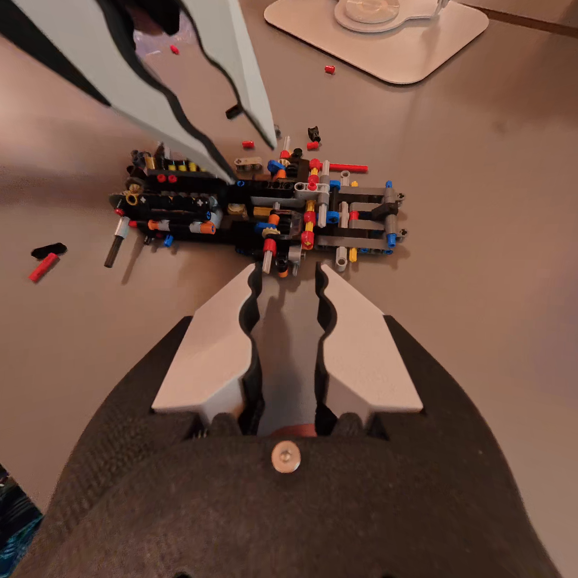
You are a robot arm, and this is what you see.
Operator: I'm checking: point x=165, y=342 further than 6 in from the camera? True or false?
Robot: false
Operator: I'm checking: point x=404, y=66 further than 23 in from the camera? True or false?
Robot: false
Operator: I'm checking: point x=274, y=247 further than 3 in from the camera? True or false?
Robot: true
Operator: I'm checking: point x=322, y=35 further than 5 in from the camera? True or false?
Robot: true
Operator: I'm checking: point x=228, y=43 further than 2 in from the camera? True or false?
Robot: true
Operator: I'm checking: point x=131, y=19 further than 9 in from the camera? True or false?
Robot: false
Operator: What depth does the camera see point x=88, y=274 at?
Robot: 7.2 in
